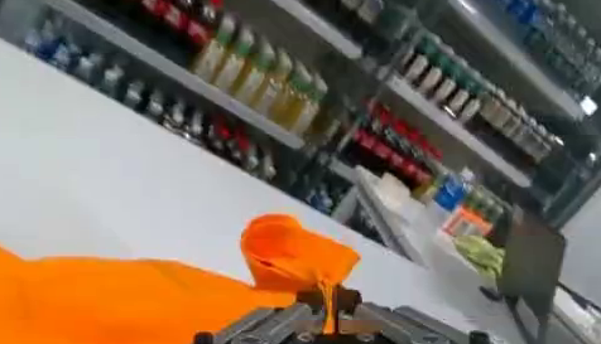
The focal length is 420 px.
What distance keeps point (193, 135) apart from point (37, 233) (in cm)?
107.4

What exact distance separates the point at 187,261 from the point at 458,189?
33.27 inches

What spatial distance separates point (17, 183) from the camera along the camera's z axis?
345 mm

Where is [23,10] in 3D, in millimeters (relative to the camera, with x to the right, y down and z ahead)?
(-773, -450, 1184)

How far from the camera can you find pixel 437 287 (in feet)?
2.59

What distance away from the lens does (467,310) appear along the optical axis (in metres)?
0.79

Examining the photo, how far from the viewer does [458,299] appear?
815mm

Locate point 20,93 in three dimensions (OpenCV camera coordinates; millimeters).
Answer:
(-311, -87, 468)

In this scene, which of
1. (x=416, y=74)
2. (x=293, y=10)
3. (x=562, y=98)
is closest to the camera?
(x=293, y=10)

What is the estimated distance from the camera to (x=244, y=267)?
445 mm

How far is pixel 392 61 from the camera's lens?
1265mm

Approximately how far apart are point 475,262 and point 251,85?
86.6 centimetres

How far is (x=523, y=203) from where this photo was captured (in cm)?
177.7

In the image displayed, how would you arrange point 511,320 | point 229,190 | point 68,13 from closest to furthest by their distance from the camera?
point 229,190, point 511,320, point 68,13

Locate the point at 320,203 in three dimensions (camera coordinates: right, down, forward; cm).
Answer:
(7.5, 12.1, 158.5)

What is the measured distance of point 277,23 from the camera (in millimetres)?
1596

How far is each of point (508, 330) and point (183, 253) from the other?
748mm

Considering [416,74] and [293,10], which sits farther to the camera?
[416,74]

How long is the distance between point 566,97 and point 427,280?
1.33 metres

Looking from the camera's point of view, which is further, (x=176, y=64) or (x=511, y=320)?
(x=176, y=64)

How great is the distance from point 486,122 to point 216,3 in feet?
3.58

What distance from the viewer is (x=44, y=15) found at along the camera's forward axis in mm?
1366

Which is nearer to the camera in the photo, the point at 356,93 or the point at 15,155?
the point at 15,155
